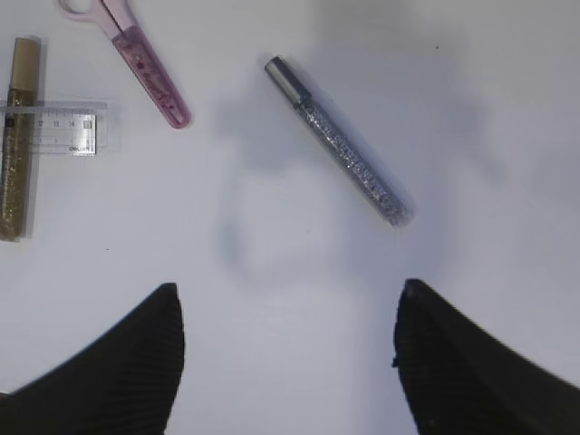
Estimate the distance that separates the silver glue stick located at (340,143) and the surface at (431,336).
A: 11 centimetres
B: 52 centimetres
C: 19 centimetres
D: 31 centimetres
C
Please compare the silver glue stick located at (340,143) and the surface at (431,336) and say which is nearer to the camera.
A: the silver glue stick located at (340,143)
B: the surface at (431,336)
B
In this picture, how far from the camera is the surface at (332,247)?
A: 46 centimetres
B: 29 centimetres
B
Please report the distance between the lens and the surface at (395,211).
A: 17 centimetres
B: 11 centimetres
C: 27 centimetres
C
